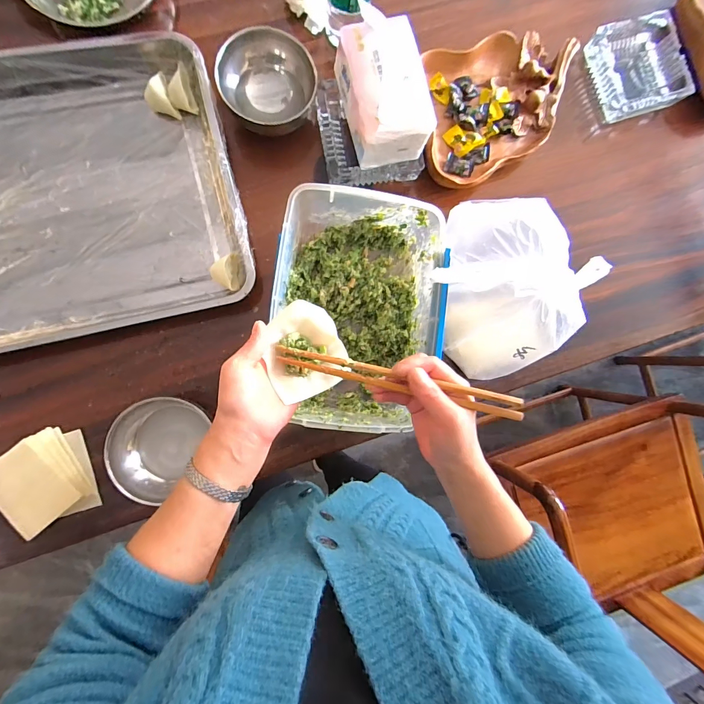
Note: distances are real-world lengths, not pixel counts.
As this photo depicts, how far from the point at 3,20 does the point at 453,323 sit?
0.88 m

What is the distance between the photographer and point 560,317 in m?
0.45

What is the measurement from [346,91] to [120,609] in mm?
621

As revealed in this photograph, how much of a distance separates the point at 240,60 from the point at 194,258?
0.28 metres

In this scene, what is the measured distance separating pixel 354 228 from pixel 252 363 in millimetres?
291

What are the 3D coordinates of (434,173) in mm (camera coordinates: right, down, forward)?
(129, -279, 530)

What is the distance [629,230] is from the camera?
0.63 metres

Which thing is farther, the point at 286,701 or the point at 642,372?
the point at 642,372

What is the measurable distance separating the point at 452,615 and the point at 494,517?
12.6 centimetres

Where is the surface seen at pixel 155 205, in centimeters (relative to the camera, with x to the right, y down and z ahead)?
(-29.5, -21.9, 50.8)

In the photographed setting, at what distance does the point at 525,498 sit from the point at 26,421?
1.03 metres

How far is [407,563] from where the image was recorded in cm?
25.1

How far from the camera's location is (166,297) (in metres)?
0.51

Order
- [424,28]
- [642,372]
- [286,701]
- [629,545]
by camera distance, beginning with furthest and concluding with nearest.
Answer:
[642,372]
[629,545]
[424,28]
[286,701]

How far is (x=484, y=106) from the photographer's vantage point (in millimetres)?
546

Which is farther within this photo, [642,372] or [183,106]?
[642,372]

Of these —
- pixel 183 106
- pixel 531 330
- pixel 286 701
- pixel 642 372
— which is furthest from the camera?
pixel 642 372

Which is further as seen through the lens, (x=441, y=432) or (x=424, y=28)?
(x=424, y=28)

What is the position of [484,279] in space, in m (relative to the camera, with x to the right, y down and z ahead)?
(0.169, -0.093, 0.433)

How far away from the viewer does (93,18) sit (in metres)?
0.50

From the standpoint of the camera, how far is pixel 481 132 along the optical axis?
0.55 meters

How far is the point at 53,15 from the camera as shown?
499 millimetres

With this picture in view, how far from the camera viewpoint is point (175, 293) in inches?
20.10
